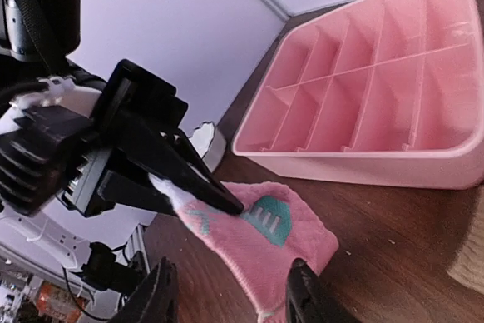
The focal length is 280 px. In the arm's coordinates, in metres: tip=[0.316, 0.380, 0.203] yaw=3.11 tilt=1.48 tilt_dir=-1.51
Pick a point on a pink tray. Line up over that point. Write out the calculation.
Pink tray: at (370, 97)
Going straight down, the gripper lands at: (401, 321)
Offset right in the picture ≈ 0.081 m (measured in the arm's xy plane; from this camera angle, the point appears left of the landing spot)
Offset up in the picture ≈ 0.181 m
Picture right, in the arm's axes = (cos(yaw), sin(yaw)) = (cos(3.11), sin(3.11)) = (-1.000, 0.032)
Picture up, in the arm's axes = (-sin(yaw), cos(yaw)) = (-0.032, -1.000)
Move = offset right * picture right + offset up * picture up = 0.081 * (-1.000, 0.032) + 0.181 * (-0.032, -1.000) = (-0.087, -0.178) m
Goal = tip + move = (0.316, 0.380) + (-0.087, -0.178) = (0.229, 0.202) m
Distance to move = sqrt((-0.087)^2 + (-0.178)^2) = 0.198 m
Lined up to begin with (within 0.02 m)? 0.198 >= 0.02, so no
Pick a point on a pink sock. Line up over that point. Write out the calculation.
Pink sock: at (278, 231)
Going straight down, the gripper lands at: (401, 321)
Offset right in the picture ≈ -0.017 m
Offset up in the picture ≈ 0.055 m
Picture right, in the arm's axes = (cos(yaw), sin(yaw)) = (cos(3.11), sin(3.11)) = (-1.000, 0.032)
Picture up, in the arm's axes = (-sin(yaw), cos(yaw)) = (-0.032, -1.000)
Move = offset right * picture right + offset up * picture up = -0.017 * (-1.000, 0.032) + 0.055 * (-0.032, -1.000) = (0.015, -0.056) m
Goal = tip + move = (0.316, 0.380) + (0.015, -0.056) = (0.331, 0.324) m
Distance to move = sqrt(0.015^2 + (-0.056)^2) = 0.058 m
Lined up to begin with (within 0.02 m)? 0.058 >= 0.02, so no
